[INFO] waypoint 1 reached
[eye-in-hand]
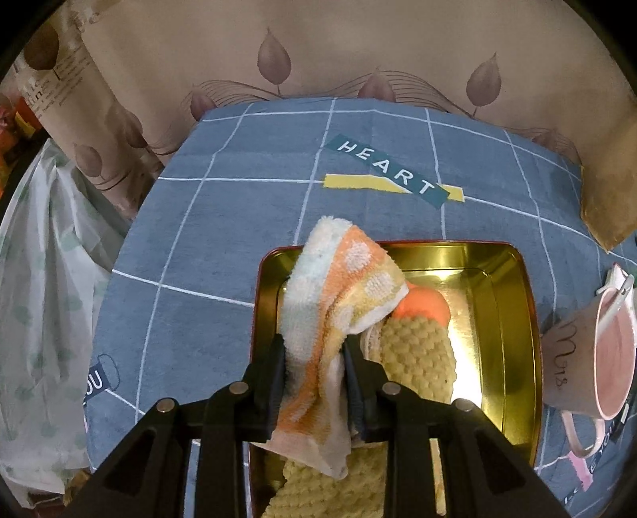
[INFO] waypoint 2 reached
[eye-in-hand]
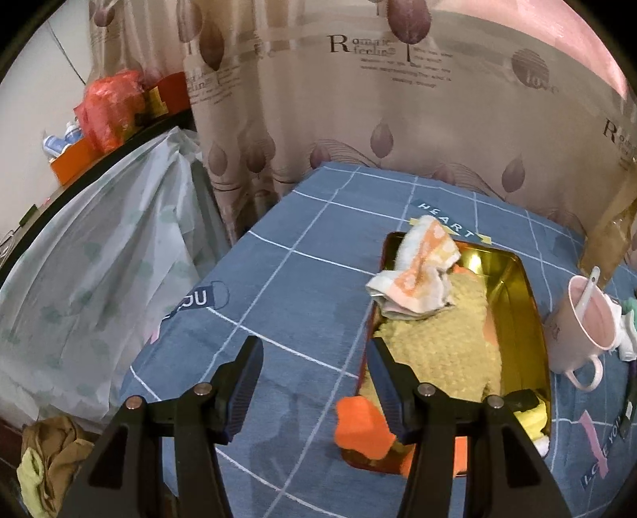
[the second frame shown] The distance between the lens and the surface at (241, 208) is 66.5 centimeters.
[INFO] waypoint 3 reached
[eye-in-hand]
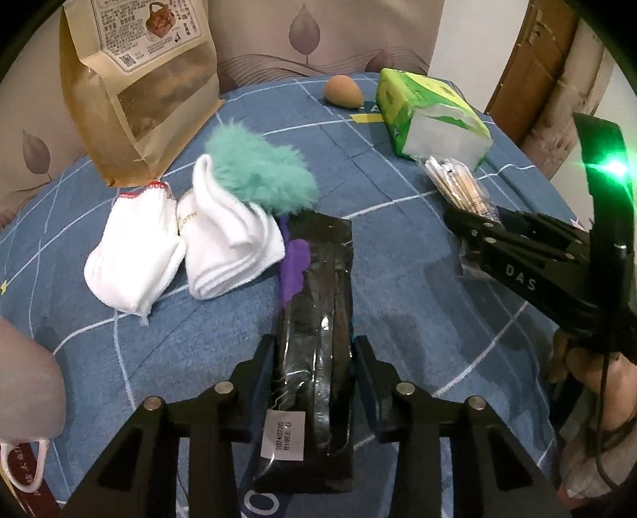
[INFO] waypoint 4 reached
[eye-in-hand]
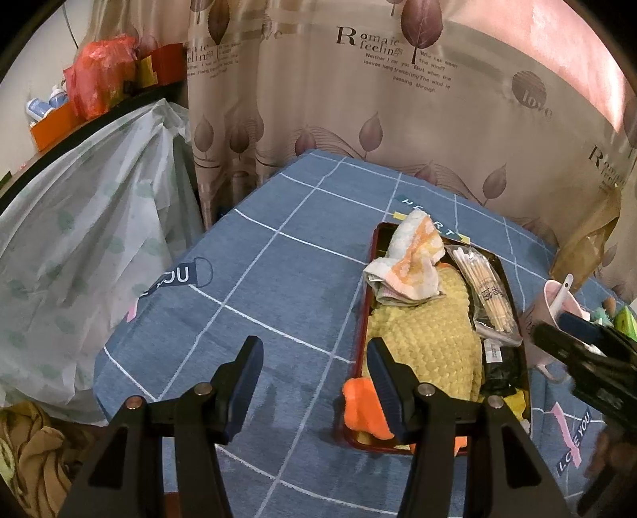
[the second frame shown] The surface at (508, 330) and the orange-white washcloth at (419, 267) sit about 14.5 centimeters from each other.
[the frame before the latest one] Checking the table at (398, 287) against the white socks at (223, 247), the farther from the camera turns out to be the table.
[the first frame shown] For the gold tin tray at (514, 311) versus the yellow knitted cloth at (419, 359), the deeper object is the gold tin tray.
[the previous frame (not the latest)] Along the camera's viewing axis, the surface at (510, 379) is 11.1 centimeters out.
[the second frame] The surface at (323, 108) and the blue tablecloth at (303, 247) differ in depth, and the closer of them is the blue tablecloth at (303, 247).
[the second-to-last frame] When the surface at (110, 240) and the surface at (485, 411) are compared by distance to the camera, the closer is the surface at (485, 411).
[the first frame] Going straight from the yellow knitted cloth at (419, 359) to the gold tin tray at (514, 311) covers 9.0 centimeters.
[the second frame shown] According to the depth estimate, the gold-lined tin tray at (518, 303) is 20.4 centimeters from the camera.
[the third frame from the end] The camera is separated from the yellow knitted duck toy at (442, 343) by 14.4 centimeters.
